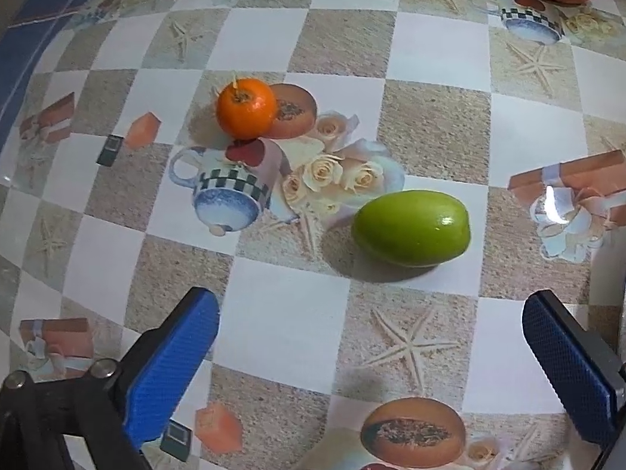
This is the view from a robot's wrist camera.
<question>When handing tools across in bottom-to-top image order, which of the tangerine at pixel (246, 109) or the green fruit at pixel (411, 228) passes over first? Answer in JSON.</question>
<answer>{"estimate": "the green fruit"}</answer>
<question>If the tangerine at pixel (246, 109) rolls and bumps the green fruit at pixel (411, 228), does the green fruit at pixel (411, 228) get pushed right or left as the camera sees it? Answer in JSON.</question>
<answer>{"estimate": "right"}</answer>
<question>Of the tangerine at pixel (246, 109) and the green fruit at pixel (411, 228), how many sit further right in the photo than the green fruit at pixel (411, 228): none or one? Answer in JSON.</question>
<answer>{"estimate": "none"}</answer>
